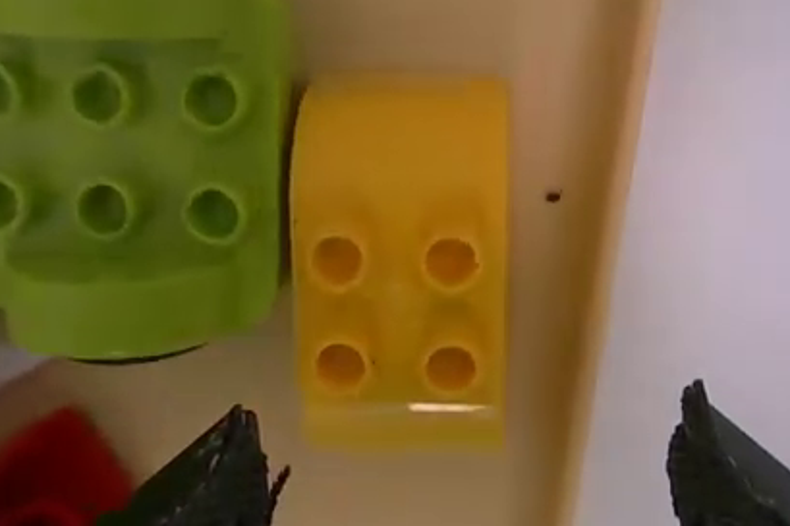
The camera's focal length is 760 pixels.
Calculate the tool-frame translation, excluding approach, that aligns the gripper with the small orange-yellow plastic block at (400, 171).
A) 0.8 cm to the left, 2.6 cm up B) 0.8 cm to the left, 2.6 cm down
A
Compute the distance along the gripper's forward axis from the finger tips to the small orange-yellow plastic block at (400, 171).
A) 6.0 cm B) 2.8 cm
B
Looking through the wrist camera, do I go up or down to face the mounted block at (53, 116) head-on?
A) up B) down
A
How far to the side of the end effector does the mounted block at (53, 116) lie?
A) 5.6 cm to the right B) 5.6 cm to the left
B
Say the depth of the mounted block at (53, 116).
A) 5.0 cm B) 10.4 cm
B
